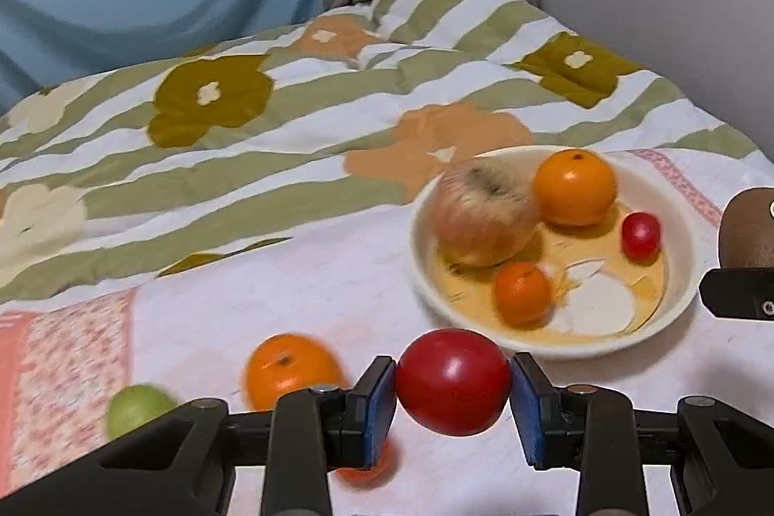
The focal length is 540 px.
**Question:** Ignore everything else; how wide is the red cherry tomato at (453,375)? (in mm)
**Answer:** approximately 31 mm

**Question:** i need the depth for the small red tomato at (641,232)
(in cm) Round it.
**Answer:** approximately 36 cm

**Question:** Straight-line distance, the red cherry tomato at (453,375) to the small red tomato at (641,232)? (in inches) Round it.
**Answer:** approximately 10 in

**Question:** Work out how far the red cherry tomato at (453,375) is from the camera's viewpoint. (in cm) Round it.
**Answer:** approximately 14 cm

